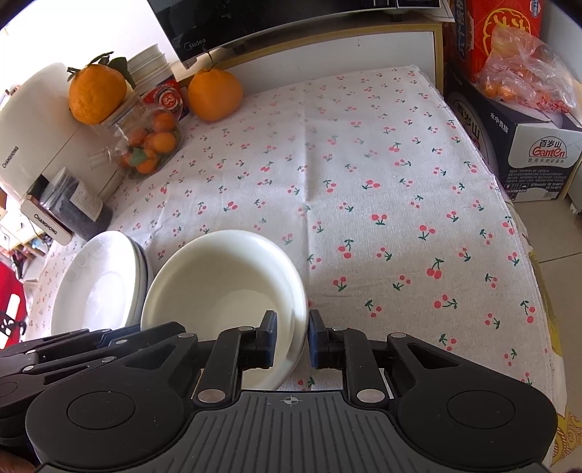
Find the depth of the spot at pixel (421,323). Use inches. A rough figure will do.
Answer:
7 inches, roughly.
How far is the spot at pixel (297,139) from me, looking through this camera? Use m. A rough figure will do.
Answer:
About 0.33 meters from the camera.
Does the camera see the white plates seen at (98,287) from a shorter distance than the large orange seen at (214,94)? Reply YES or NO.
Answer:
YES
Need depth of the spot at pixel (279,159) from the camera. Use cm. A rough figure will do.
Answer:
About 31 centimeters.
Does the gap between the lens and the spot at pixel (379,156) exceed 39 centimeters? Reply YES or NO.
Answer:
NO
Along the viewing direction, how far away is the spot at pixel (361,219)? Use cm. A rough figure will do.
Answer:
24 centimeters or so.
